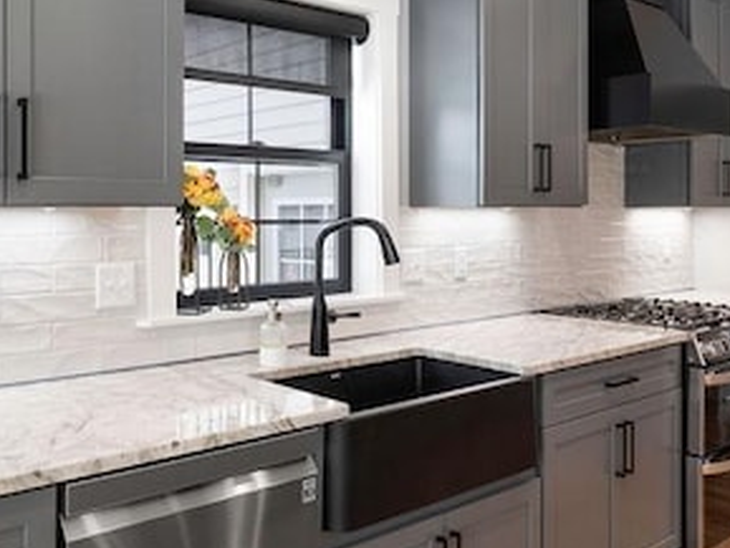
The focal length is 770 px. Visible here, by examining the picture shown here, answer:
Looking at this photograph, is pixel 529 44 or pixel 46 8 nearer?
pixel 46 8

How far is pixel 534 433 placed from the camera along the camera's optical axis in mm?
2549

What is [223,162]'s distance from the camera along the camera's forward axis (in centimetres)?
264

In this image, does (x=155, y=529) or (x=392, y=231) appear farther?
(x=392, y=231)

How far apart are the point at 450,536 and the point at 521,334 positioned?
1053 mm

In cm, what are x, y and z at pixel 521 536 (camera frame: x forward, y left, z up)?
(255, -45, -79)

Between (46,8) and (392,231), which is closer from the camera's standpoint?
(46,8)

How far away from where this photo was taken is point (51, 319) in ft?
6.76

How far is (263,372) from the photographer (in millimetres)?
2274

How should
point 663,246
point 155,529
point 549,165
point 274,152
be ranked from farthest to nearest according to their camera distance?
point 663,246, point 549,165, point 274,152, point 155,529

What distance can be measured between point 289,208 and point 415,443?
44.3 inches

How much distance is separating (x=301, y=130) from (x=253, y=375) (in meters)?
1.06

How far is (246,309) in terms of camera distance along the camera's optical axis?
101 inches

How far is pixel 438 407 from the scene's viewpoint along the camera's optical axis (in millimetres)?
2166

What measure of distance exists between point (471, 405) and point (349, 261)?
954mm

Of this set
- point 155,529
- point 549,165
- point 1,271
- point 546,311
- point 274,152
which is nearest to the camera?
point 155,529

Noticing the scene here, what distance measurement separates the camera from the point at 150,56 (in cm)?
188

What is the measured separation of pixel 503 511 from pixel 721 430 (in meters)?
1.36

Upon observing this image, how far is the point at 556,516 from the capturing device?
2.69 meters

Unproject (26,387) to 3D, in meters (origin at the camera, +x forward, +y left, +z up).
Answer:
(1.99, 0.92, -0.31)

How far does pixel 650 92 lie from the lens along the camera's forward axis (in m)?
3.38

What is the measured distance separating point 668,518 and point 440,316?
1133 millimetres

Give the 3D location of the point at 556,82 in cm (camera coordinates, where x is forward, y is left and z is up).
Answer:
(325, -76, 79)
